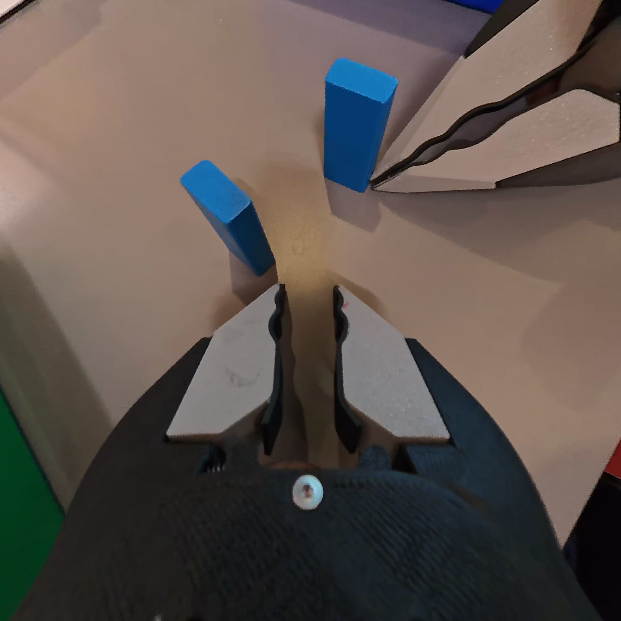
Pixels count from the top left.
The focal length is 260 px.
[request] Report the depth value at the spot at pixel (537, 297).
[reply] The range from the camera to the spot at pixel (537, 297) is 0.153 m.
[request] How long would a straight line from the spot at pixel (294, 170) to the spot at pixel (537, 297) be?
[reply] Taking depth into account, the spot at pixel (294, 170) and the spot at pixel (537, 297) are 0.169 m apart.
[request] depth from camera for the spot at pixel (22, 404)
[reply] The camera sees the spot at pixel (22, 404) at a depth of 0.146 m.
